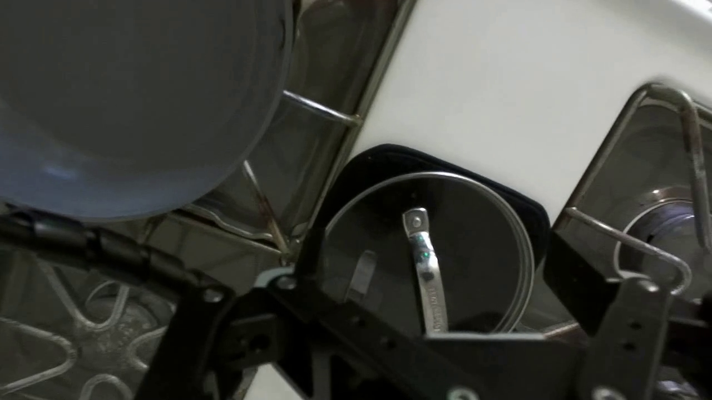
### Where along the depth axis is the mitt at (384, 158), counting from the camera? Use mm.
The camera is 285 millimeters from the mitt at (384, 158).

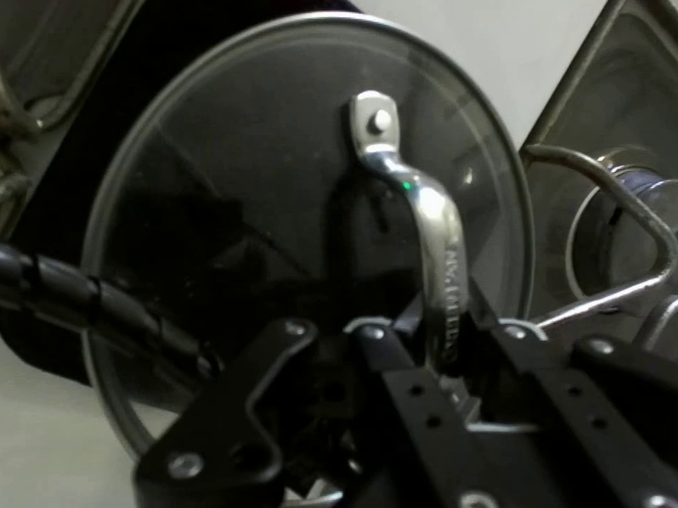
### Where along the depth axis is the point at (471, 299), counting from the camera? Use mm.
The camera is 147 millimeters from the point at (471, 299).

